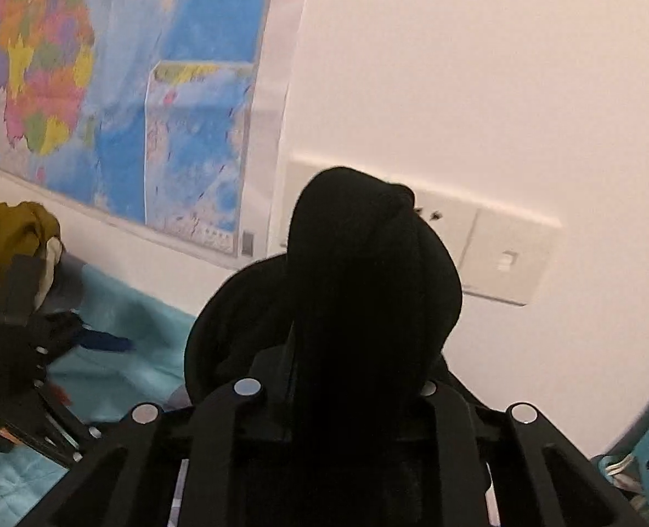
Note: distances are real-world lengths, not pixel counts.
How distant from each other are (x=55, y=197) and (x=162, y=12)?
0.352 metres

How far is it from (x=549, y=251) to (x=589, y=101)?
0.146 meters

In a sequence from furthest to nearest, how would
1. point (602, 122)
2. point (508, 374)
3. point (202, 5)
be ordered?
point (508, 374) > point (202, 5) > point (602, 122)

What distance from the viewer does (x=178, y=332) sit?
1.346ft

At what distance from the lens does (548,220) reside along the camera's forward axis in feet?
0.831

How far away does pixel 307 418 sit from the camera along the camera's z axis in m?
0.072

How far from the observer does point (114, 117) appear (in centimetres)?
32.7

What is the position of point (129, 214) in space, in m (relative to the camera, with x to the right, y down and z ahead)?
(-0.252, -0.060, 0.379)

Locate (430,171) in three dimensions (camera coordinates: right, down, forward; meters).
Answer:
(0.090, -0.077, 0.269)

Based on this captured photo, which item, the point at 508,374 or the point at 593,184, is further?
the point at 508,374

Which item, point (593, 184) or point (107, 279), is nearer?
point (593, 184)

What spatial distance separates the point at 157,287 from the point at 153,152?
0.593 feet

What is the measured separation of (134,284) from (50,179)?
24.4 centimetres

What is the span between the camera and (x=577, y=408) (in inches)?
12.68

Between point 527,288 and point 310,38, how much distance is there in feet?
1.007

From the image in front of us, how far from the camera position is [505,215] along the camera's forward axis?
0.263 metres

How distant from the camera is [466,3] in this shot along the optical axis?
19.9 cm

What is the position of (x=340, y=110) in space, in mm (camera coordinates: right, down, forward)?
(14, -130, 267)

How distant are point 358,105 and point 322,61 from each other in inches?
2.02

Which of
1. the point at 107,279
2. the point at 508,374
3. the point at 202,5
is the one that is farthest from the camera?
the point at 107,279

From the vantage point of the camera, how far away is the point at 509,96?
0.732ft

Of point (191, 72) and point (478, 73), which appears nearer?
point (478, 73)

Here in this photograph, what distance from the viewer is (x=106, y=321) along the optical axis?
412 millimetres
